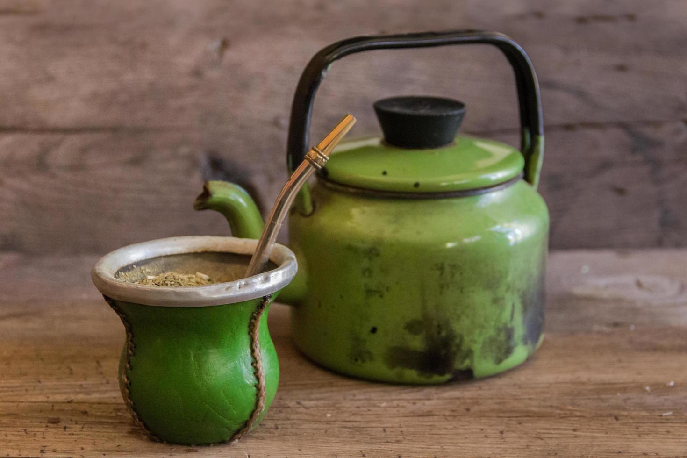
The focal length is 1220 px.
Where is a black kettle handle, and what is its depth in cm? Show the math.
Location: (422, 40)
Endpoints: (299, 82), (538, 90)
Apparent size = √((538 − 299)² + (90 − 82)²) = 239 px
True size ≈ 13.9 cm
Depth = focal length × true size / apparent size = 1220 × 13.9 / 239 = 71.0 cm
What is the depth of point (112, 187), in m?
0.93
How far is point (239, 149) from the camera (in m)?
0.93
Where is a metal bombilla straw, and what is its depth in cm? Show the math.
Location: (292, 191)
Endpoints: (245, 275), (347, 115)
Apparent size = √((347 − 245)² + (275 − 115)²) = 190 px
True size ≈ 9.9 cm
Depth = focal length × true size / apparent size = 1220 × 9.9 / 190 = 63.6 cm
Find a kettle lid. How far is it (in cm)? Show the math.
Location: (422, 152)
Endpoints: (333, 151), (521, 155)
Apparent size = √((521 − 333)² + (155 − 151)²) = 188 px
True size ≈ 11.0 cm
Depth = focal length × true size / apparent size = 1220 × 11.0 / 188 = 71.4 cm
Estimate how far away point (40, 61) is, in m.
0.89
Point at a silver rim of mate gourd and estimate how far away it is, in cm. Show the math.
Location: (191, 293)
Endpoints: (90, 275), (296, 268)
Apparent size = √((296 − 90)² + (275 − 268)²) = 206 px
True size ≈ 10.3 cm
Depth = focal length × true size / apparent size = 1220 × 10.3 / 206 = 61.0 cm
